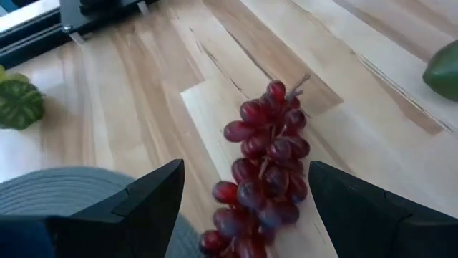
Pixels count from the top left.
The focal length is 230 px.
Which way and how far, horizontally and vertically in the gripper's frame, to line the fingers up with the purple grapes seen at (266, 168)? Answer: 0.014 m to the right, 0.023 m down
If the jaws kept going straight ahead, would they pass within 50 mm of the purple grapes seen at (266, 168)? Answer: yes
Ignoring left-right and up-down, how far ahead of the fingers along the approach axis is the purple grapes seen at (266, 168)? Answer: 0.043 m
